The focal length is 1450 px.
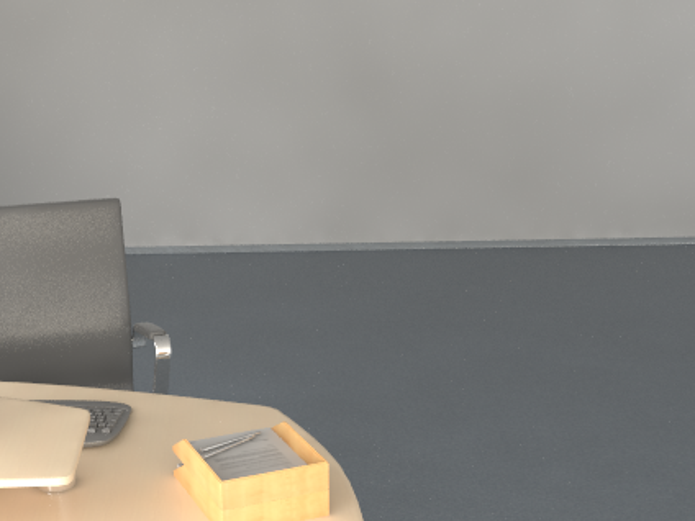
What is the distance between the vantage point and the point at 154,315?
6385 mm

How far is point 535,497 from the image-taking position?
4648 mm

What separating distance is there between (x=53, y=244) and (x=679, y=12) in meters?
4.13

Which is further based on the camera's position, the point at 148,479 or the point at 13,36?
the point at 13,36

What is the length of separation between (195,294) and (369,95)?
4.44 ft

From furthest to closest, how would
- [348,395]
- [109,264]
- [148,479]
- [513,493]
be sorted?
[348,395] > [513,493] > [109,264] > [148,479]

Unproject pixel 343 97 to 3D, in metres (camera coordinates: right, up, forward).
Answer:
(-0.02, 0.81, 7.17)

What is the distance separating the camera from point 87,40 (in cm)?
702

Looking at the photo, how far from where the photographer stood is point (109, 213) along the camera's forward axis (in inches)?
161

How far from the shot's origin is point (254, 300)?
6.58 meters

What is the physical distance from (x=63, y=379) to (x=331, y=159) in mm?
3350

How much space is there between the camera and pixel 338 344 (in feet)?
19.7

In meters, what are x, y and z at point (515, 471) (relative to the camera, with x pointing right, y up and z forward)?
(0.56, -0.70, 4.84)

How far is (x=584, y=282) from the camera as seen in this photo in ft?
22.4

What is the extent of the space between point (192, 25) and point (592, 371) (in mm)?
2668

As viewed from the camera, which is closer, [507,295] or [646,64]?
[507,295]

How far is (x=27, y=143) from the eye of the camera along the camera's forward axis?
23.4ft

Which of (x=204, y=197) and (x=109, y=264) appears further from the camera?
(x=204, y=197)

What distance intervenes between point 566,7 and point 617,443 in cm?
278

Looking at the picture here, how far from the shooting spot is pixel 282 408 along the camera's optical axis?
211 inches

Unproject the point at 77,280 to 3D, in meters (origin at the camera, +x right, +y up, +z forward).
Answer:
(-0.75, -0.06, 4.05)

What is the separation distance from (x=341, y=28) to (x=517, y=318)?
5.73 ft

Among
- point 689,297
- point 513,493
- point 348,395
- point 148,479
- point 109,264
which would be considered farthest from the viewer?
point 689,297
